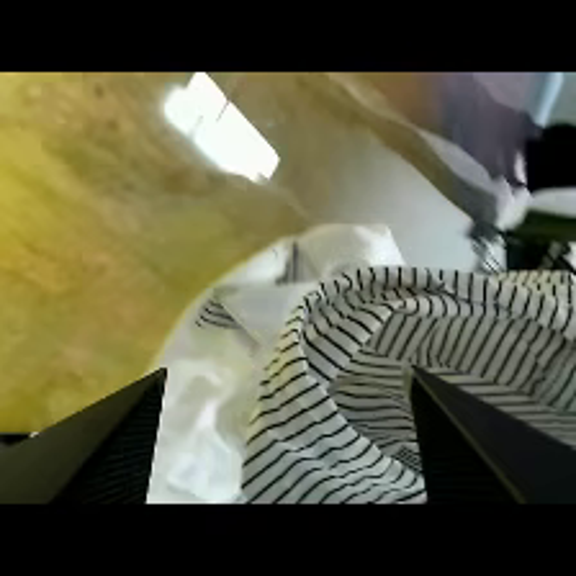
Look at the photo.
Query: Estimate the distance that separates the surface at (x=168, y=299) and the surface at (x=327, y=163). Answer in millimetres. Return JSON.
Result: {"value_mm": 161}
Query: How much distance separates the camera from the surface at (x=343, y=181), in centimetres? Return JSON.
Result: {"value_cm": 43.9}
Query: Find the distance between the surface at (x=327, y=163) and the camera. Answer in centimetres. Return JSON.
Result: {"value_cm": 41.3}
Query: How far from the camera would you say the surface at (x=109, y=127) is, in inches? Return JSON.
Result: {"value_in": 9.8}
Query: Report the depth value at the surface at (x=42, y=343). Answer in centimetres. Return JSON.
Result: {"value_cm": 25.7}
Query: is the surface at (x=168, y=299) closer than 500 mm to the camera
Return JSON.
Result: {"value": true}
